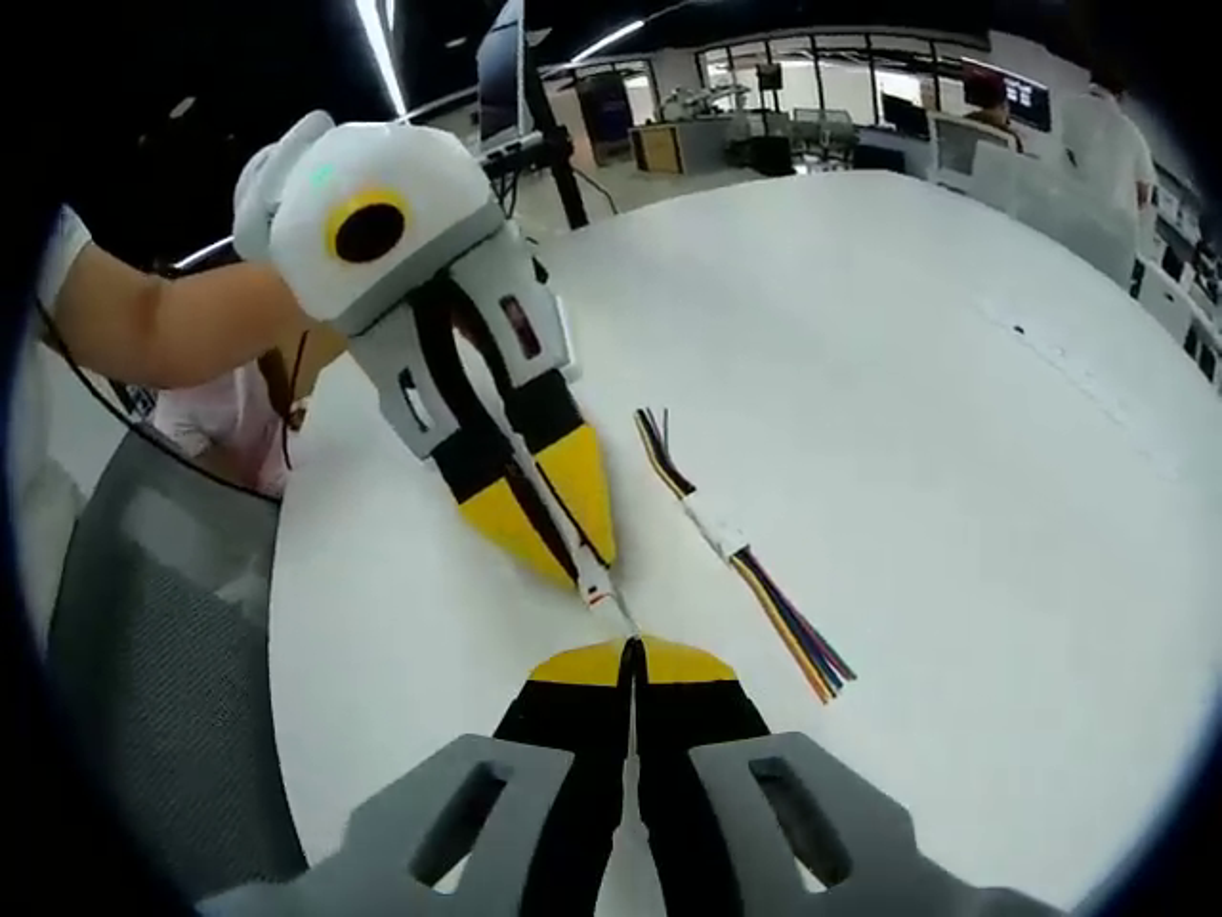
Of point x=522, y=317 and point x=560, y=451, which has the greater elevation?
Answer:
point x=522, y=317
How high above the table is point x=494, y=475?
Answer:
roughly 0.053 meters
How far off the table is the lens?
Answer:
roughly 0.146 meters
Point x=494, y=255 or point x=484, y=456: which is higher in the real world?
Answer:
point x=494, y=255
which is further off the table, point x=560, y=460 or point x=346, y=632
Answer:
point x=560, y=460
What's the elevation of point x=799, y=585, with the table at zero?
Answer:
roughly 0.000 meters
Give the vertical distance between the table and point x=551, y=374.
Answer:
roughly 0.071 meters
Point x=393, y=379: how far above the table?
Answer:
roughly 0.085 meters
